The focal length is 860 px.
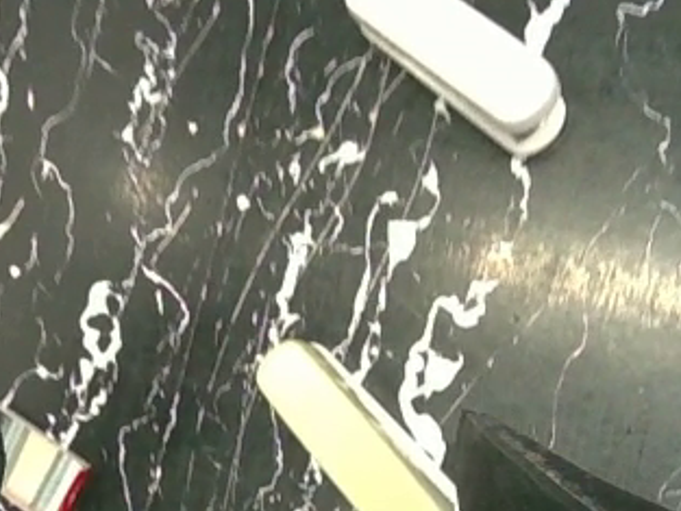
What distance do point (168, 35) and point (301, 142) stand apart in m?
0.096

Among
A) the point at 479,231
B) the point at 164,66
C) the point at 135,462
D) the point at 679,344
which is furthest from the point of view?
the point at 164,66

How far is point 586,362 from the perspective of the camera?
0.366 metres

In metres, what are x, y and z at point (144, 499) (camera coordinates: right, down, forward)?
(-0.097, 0.121, 0.409)

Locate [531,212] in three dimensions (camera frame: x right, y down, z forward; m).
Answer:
(0.081, -0.018, 0.381)

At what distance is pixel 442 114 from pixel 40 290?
0.739 feet

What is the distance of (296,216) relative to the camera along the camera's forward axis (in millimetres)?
409

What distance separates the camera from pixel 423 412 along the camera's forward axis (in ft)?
1.248

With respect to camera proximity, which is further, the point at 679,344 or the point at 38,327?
the point at 38,327

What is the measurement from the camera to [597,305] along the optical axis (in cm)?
36.8

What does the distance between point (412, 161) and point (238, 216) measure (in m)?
0.087

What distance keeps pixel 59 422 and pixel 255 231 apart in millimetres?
145

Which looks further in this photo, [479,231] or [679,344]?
[479,231]

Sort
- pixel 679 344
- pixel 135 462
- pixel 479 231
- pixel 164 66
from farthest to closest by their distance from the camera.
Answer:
pixel 164 66 → pixel 135 462 → pixel 479 231 → pixel 679 344

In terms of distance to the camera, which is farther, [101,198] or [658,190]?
[101,198]

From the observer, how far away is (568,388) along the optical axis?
0.366m

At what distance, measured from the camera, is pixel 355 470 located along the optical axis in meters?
0.336

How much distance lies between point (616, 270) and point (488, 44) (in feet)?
0.351

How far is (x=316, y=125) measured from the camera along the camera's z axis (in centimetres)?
41.3

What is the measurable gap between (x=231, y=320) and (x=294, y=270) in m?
0.039

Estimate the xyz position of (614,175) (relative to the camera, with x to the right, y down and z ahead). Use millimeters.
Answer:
(113, -33, 375)

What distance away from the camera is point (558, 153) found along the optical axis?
0.382 meters

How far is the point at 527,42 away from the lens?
0.392 m
